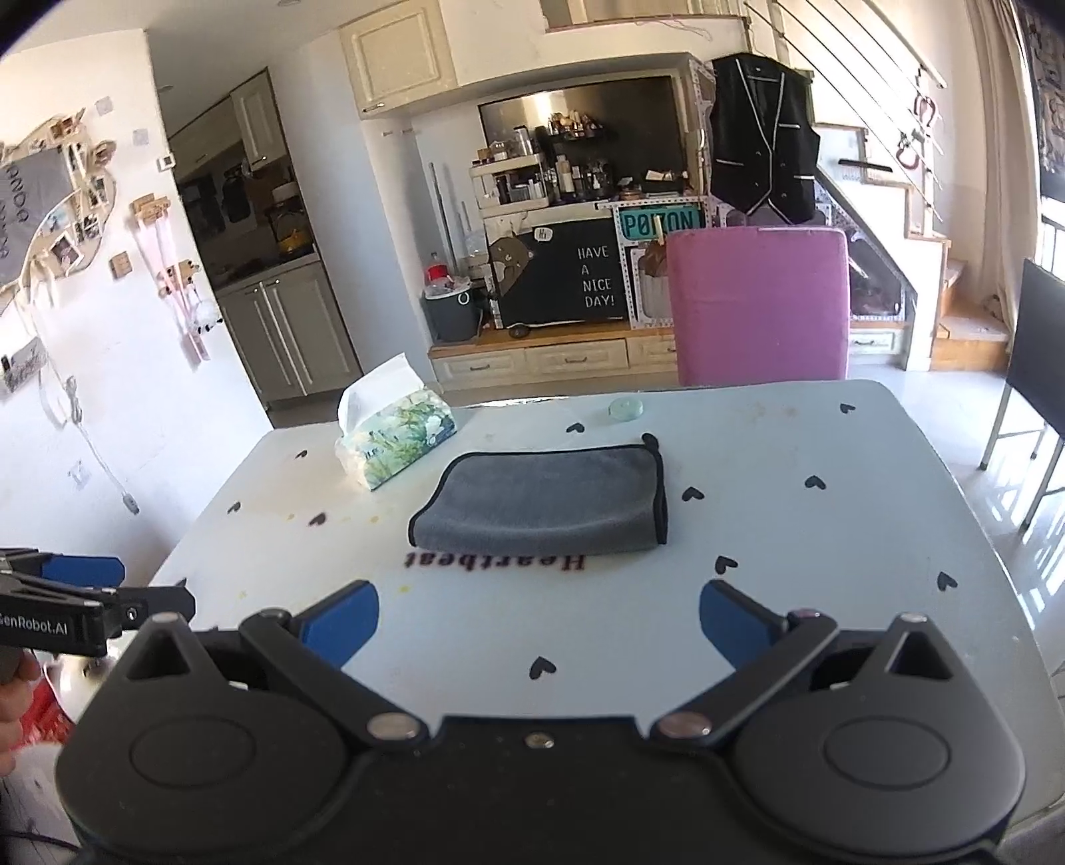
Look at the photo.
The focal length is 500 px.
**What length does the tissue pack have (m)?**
0.18 meters

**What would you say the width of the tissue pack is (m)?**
0.09 meters

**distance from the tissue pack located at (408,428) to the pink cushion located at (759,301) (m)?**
1.58 meters

